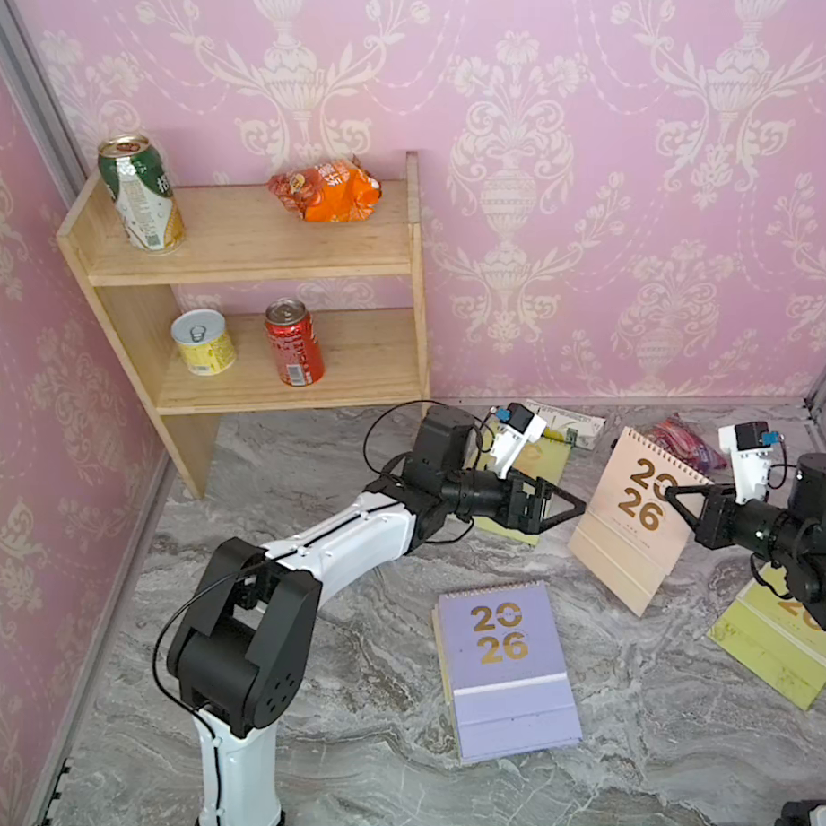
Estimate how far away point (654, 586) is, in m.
0.880
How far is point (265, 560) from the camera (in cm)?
54.5
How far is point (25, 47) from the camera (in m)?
0.791
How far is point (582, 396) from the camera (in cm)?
126.2
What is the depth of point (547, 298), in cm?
108.7
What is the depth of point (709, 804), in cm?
80.6
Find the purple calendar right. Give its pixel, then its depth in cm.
(509, 691), 85.5 cm
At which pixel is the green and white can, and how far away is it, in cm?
(133, 171), 71.1 cm
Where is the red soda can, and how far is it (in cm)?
(296, 340), 88.3 cm
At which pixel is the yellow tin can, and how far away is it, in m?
(203, 337), 0.939 m
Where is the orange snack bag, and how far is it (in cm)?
(345, 191), 77.9 cm
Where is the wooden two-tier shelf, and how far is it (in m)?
(230, 236), 0.821 m
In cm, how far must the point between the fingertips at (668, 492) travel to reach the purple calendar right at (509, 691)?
32.5
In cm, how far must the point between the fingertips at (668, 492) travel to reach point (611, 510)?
9.0
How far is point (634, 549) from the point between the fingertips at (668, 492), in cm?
9.3
